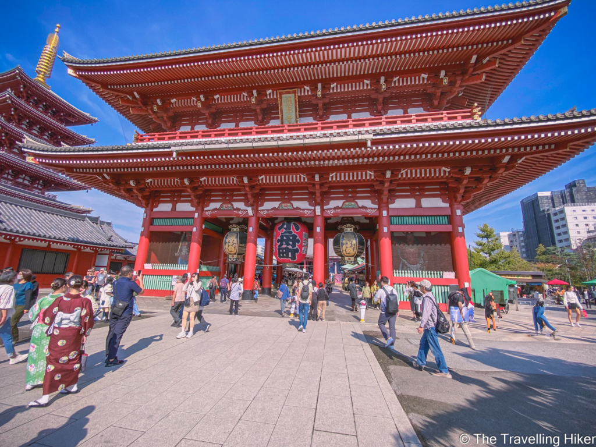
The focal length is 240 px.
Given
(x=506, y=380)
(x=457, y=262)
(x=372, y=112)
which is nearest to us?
(x=506, y=380)

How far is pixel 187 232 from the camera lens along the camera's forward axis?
46.7ft

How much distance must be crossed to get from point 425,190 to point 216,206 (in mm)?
11149

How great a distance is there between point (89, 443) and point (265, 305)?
9685 mm

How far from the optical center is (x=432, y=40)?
9.97m

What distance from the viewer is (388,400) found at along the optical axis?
345 cm

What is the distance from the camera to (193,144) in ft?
34.2

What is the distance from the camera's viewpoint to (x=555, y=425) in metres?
3.05

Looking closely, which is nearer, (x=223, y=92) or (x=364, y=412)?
(x=364, y=412)

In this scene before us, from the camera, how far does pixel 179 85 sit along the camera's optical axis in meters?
12.9

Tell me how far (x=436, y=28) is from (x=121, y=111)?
17293mm

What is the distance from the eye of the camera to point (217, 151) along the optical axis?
34.3ft

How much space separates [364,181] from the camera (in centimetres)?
1204

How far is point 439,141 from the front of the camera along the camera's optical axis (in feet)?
29.6

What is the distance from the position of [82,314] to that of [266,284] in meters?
12.6

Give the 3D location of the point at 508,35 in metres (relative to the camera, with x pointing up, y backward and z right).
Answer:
(7.54, -9.68, 8.45)

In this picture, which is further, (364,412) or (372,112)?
(372,112)

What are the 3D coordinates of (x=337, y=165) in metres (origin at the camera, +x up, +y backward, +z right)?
(2.66, -11.08, 1.81)

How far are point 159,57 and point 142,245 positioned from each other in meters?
9.83

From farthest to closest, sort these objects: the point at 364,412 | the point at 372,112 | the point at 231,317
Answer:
the point at 372,112 > the point at 231,317 > the point at 364,412

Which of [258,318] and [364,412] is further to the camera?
[258,318]

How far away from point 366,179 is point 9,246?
1919cm

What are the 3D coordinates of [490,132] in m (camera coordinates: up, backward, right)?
(3.28, -8.68, 6.93)
